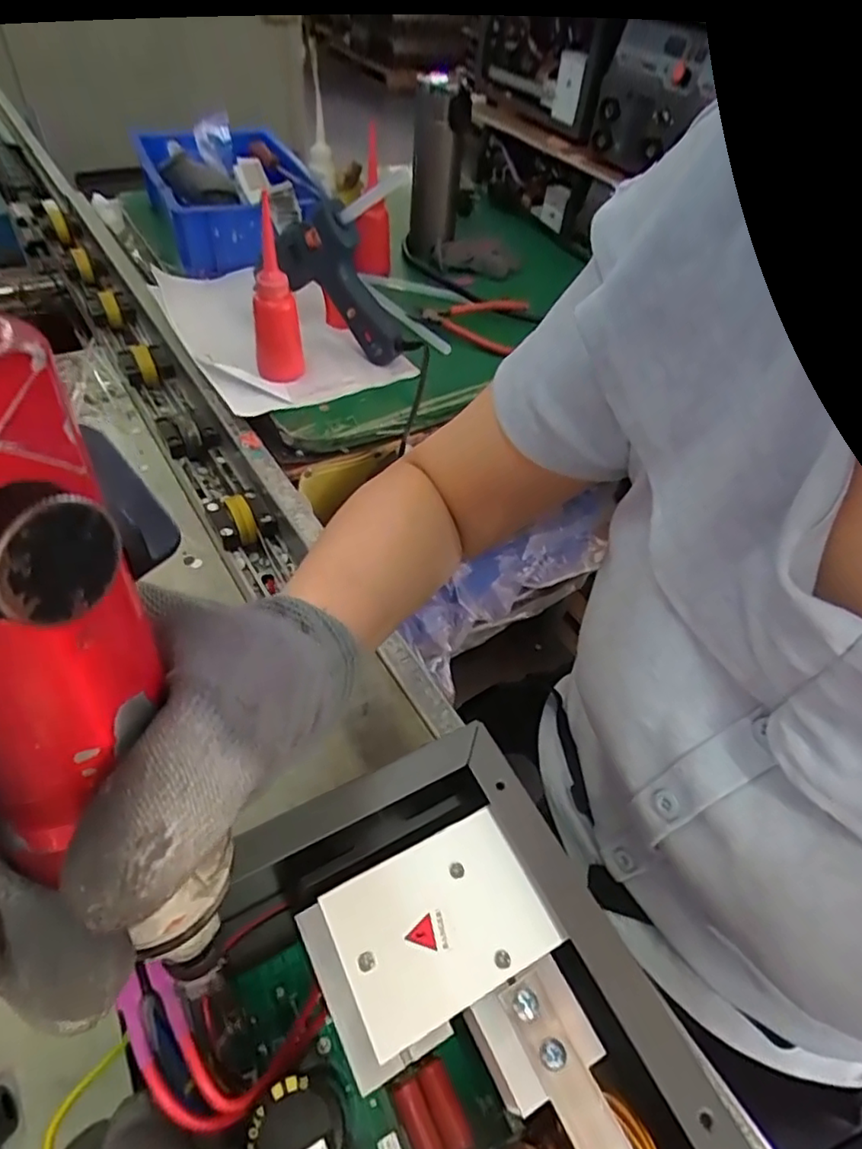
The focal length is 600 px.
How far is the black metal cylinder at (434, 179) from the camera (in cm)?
76.9
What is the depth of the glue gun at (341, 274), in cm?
62.5
